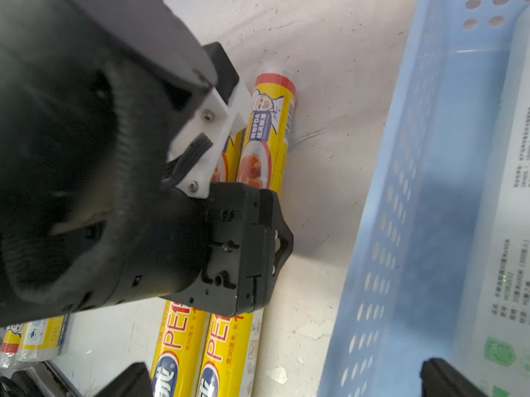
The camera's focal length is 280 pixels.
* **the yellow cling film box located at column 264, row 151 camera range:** 9.6 inches
